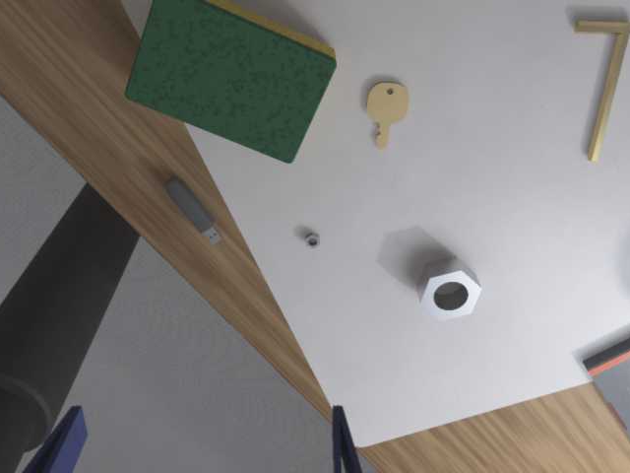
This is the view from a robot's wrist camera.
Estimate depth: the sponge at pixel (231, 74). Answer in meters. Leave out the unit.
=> 0.378
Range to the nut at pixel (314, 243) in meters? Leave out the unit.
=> 0.467
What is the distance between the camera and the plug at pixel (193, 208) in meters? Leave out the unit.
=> 0.442
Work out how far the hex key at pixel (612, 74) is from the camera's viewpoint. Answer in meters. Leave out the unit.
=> 0.407
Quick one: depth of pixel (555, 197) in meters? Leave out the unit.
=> 0.454
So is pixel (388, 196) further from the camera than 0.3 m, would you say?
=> yep
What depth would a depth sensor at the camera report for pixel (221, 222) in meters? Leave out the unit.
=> 0.461
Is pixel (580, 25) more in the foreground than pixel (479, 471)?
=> yep
